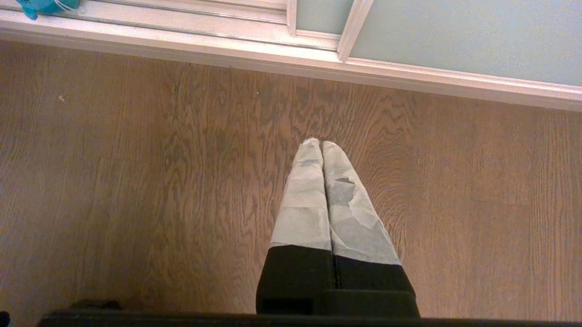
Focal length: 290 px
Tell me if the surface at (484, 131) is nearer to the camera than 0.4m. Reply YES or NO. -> NO.
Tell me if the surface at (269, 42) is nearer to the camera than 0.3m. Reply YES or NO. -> NO.
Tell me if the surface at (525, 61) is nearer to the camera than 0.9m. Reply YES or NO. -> YES.
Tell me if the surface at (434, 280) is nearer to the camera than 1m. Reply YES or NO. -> YES.
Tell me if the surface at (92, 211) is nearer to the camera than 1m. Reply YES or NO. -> YES.
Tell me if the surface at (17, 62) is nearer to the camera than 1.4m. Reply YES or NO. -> YES.
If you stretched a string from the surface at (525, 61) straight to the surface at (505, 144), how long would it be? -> 0.224m.
